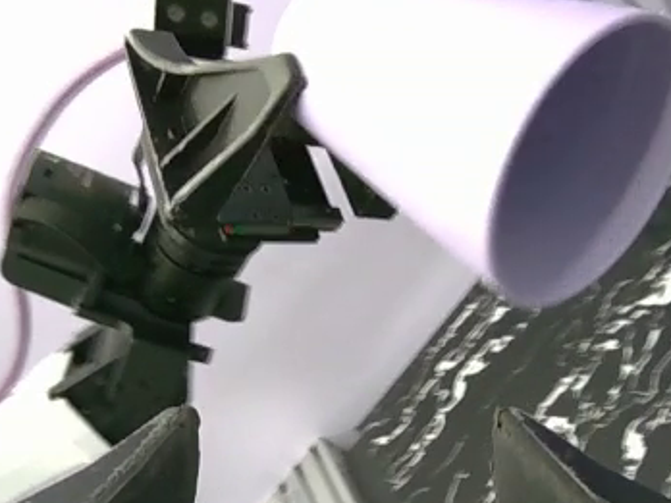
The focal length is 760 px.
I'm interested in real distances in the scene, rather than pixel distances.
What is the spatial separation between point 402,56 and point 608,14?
0.058 m

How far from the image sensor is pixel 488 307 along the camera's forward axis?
775mm

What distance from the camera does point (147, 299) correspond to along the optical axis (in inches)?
16.10

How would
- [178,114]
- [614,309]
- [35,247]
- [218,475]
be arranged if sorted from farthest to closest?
[218,475] → [614,309] → [35,247] → [178,114]

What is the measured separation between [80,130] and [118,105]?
0.141 ft

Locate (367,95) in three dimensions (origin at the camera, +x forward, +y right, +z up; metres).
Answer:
(0.236, 0.010, 0.047)

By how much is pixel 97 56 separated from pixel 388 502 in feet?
1.626

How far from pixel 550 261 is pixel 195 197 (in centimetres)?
14.0

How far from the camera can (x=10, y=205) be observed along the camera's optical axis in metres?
0.377

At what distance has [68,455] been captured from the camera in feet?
1.379

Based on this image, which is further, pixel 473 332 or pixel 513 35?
pixel 473 332

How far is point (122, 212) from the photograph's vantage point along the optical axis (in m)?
0.393

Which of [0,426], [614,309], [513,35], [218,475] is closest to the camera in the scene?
[513,35]

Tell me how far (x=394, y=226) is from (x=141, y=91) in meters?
0.506

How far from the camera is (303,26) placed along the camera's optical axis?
0.271 metres

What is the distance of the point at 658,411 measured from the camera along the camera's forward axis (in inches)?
20.85

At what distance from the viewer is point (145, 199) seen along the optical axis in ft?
1.338

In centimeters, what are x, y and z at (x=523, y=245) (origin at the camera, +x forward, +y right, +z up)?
(22.7, 5.6, 0.2)

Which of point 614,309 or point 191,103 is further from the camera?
point 614,309

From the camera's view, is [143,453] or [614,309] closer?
[143,453]

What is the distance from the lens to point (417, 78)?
0.217 metres

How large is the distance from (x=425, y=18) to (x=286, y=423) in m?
0.683

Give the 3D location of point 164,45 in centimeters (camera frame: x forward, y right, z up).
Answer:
(34.1, -7.5, 9.0)
